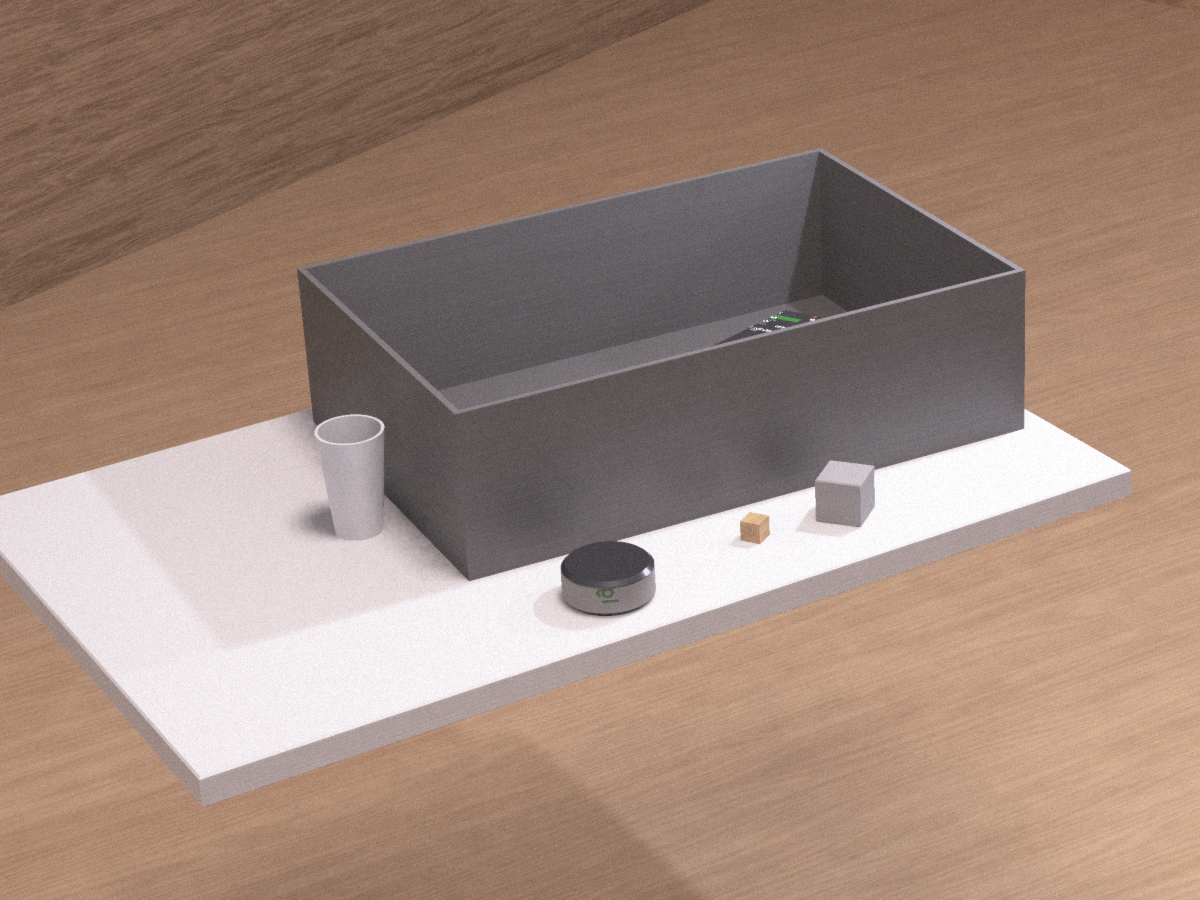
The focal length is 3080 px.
3D dist the block at <845, 493> to point <1013, 83>: 3.65 m
range point <288, 666> to the cup at <353, 473>: 0.24 m
the cup at <353, 473> depth (from camera): 2.87 m
Euclidean point <715, 330>–the can at <608, 578>: 0.61 m
viewer distance to the block at <845, 493>: 2.86 m
depth of the can at <608, 578>: 2.74 m
point <936, 238> depth value: 3.10 m
real distance point <936, 238> to point <625, 537>: 0.48 m
